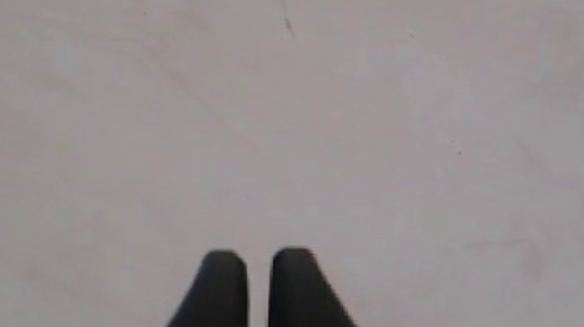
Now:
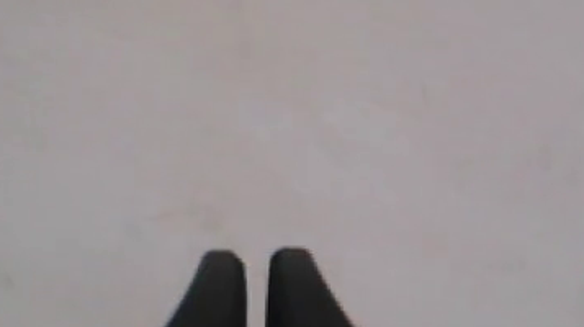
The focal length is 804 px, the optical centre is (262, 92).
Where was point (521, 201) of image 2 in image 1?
out of view
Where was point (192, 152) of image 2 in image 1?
[496, 162]
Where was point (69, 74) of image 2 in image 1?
[376, 76]
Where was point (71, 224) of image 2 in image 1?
[370, 224]
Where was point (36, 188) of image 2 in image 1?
[339, 186]
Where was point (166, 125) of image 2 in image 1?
[470, 132]
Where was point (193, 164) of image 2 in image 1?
[497, 174]
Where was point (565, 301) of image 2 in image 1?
out of view
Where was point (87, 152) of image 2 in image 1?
[389, 154]
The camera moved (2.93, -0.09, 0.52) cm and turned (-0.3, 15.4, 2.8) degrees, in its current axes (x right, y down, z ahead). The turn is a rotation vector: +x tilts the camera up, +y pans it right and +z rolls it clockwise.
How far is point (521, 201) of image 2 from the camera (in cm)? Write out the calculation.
Same point in image 1: out of view, so can't triangulate
Depth by eye ≈ 29.7 cm
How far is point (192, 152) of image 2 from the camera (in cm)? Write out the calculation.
Same point in image 1: (496, 162)
Lens distortion: small
Corrected for the turn = (496, 162) rotated by (0.3, -15.4, -2.8) degrees = (277, 149)
Parallax in x = 277 − 192 = 85 px
Pixels from centre = 277 − 262 = 15 px
Depth = (focal length × move right − pixels from centre × move ahead) ÷ parallax = (804 × 2.93 − 15 × 0.52) ÷ 85 = (2355.72 − 7.8) ÷ 85 = 2347.92 ÷ 85 = 27.6 cm
